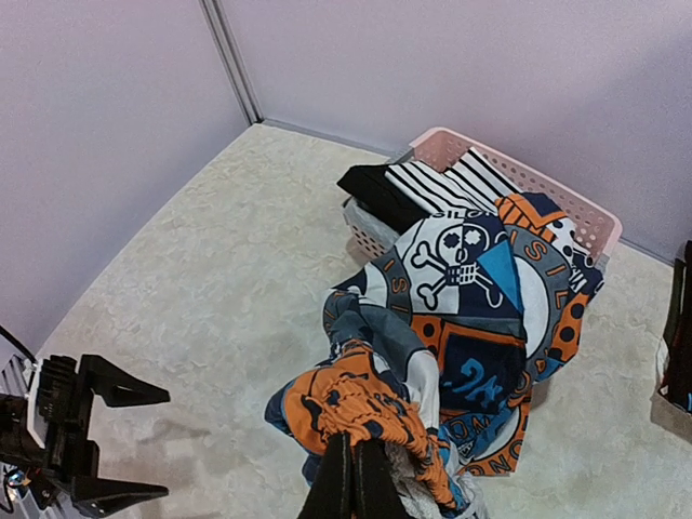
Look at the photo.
From the camera's point of view, is point column 216, row 324 more than 24 in away?
nope
Compute the depth of point column 606, row 150 in camera coordinates.
approximately 15 in
Of the two, point column 589, row 167 and point column 589, row 75, which is closest to the camera?
point column 589, row 75
Kindly provide the distance between point column 302, row 354 and point column 606, row 150.
approximately 18 in
How far is point column 302, row 354 from me, looking through this camera?
approximately 17 in
distance from camera to point column 290, row 357?
approximately 17 in
From the camera, how far is point column 332, row 22?
approximately 19 in
